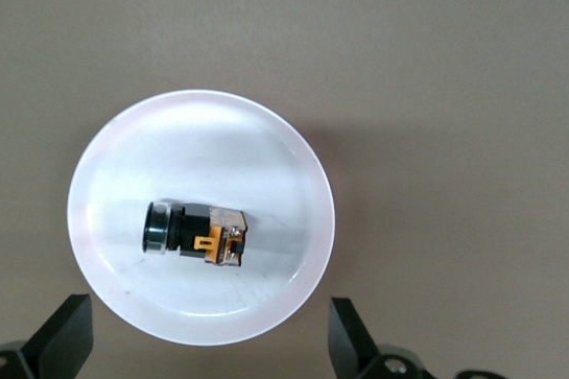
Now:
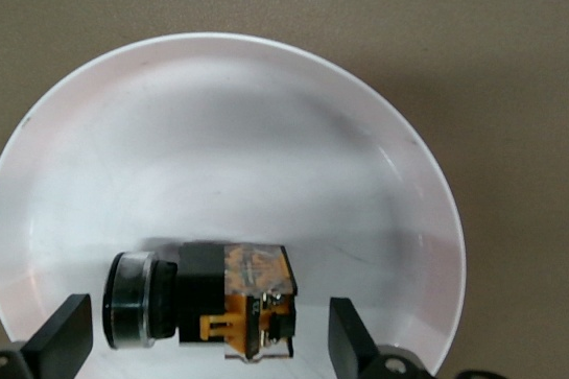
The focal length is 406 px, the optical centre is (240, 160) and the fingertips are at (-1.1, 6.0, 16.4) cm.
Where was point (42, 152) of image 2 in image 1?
[112, 141]
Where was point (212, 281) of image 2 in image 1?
[204, 219]
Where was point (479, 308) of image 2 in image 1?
[346, 258]
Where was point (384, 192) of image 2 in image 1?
[299, 187]
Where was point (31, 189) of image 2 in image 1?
[100, 161]
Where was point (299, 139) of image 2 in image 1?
[258, 152]
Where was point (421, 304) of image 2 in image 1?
[312, 250]
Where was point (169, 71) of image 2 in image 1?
[193, 107]
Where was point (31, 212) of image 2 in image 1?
[96, 175]
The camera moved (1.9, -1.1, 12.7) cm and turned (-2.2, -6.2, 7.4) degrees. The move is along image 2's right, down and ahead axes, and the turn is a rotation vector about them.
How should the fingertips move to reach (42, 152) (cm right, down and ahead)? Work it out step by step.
In image 1: (112, 141)
Lens distortion: small
With the camera's turn undone = (112, 141) rotated by (2.2, 6.2, -7.4) degrees = (156, 140)
Shift in x = 156 - 42 = 114 px
Pixels from centre = 156 - 240 = -84 px
Depth = (focal length × move right - pixels from centre × move ahead) / shift = (406 × 1.9 - (-84) × 12.7) / 114 = (771.4 - (-1066.8)) / 114 = 1838.2 / 114 = 16.1 cm
Right of the camera = (x - centre x) × depth / focal length = (42 - 240) × 16.1 / 406 = -7.9 cm
Down from the camera = (y - centre y) × depth / focal length = (152 - 160) × 16.1 / 406 = -0.3 cm
From the fingertips = (right, down, depth) - fingertips = (-7.9, -0.3, 16.1) - (-1.1, 6.0, 16.4) = (-6.8, -6.3, -0.3) cm
Is that point where the fingertips would close? no
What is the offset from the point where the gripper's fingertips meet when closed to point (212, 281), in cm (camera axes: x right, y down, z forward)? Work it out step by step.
In image 1: (204, 219)
Lens distortion: small
With the camera's turn undone = (204, 219) rotated by (2.2, 6.2, -7.4) degrees = (255, 204)
Shift in y = 204 - 281 = -77 px
Pixels from centre = 204 - 160 = 44 px
Depth = (focal length × move down - pixels from centre × move ahead) / shift = (406 × (-1.1) - 44 × 12.7) / (-77) = (-446.6 - 558.8) / (-77) = -1005.4 / (-77) = 13.1 cm
Right of the camera = (x - centre x) × depth / focal length = (212 - 240) × 13.1 / 406 = -0.9 cm
Down from the camera = (y - centre y) × depth / focal length = (281 - 160) × 13.1 / 406 = 3.9 cm
From the fingertips = (right, down, depth) - fingertips = (-0.9, 3.9, 13.1) - (-1.1, 6.0, 16.4) = (0.2, -2.1, -3.3) cm
Is that point where the fingertips would close? no
